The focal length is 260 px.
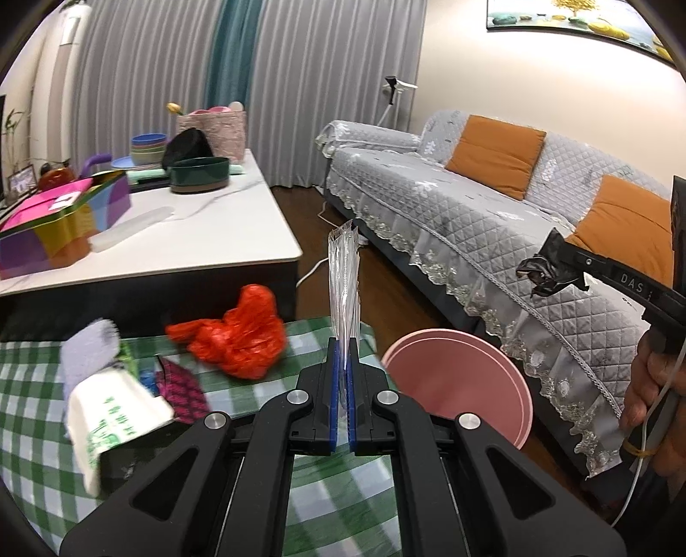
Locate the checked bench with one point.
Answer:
(39, 428)

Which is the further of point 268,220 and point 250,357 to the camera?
point 268,220

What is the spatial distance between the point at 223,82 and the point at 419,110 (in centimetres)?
161.9

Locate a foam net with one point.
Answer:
[85,351]

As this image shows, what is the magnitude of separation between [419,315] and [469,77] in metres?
1.712

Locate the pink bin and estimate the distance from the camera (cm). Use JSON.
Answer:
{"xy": [463, 385], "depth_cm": 43.8}

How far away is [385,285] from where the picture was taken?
1033mm

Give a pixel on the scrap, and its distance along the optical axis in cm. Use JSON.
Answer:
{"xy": [545, 274], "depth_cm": 19.2}

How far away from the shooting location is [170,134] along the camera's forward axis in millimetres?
1426

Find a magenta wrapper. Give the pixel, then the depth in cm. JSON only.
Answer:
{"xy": [180, 389], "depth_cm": 19.2}

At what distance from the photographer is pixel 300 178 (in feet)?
6.875

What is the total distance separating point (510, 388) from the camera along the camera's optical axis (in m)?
0.346

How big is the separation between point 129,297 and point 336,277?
0.837 feet

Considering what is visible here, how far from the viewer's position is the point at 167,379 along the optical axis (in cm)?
18.6

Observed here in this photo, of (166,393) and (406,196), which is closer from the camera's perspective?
(166,393)

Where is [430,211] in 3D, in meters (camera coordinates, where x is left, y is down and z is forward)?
(-0.283, -0.223, 0.809)

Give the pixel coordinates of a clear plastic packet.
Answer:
(344, 274)

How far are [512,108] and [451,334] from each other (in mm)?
1513

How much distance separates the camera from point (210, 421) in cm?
6.3

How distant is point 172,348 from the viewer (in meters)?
0.264

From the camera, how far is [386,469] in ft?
0.636

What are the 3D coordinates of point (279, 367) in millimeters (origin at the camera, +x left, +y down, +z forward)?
(72, 100, 281)
